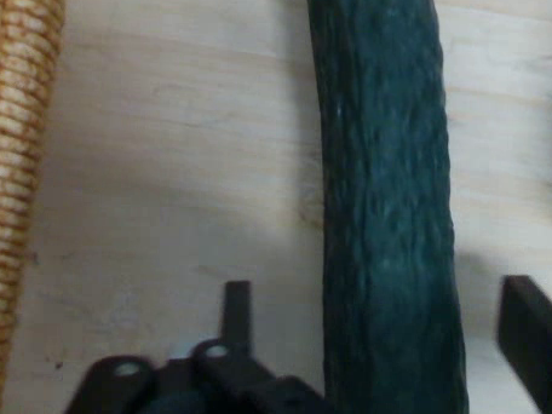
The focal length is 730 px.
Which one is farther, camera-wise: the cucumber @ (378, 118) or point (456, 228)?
Point (456, 228)
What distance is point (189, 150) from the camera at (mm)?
About 218 millimeters
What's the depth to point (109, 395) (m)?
About 0.126 meters
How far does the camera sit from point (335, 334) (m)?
About 0.191 meters
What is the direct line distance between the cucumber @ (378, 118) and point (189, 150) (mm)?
About 60 millimeters
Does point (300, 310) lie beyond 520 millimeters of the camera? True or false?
False
